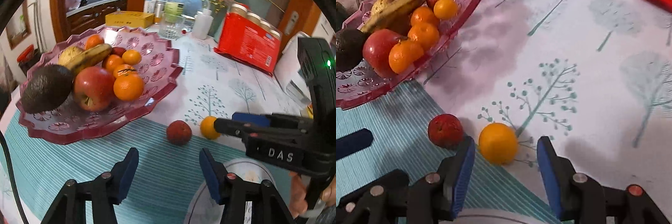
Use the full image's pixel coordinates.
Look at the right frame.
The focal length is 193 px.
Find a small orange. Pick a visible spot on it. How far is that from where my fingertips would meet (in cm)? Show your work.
Where the fingertips would meet: pixel (507, 144), depth ≈ 12.9 cm
Small orange: pixel (498, 143), depth ≈ 14.5 cm
Ahead = object depth - fingertip depth = 14.5 - 12.9 = 1.6 cm
Right of the fingertips ≈ -0.6 cm
Down from the fingertips ≈ 0.4 cm
Distance = √(ahead² + right² + down²) = √(1.6² + (-0.6)² + 0.4²) = 1.8 cm
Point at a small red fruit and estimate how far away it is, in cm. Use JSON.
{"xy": [446, 130], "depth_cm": 15.9}
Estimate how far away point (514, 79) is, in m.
0.203
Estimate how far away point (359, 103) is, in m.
0.138
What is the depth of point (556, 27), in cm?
22.9
